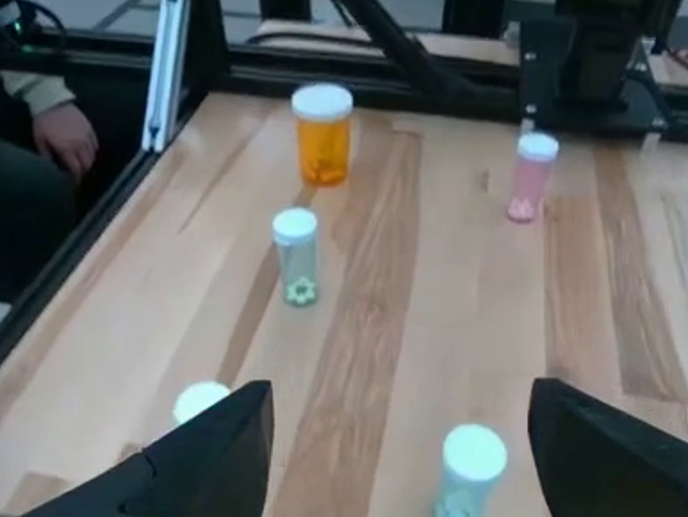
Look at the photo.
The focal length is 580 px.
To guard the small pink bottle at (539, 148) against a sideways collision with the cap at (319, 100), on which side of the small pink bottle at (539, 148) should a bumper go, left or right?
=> left
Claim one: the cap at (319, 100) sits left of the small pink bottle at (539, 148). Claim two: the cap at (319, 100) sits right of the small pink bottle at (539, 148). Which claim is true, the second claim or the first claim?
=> the first claim
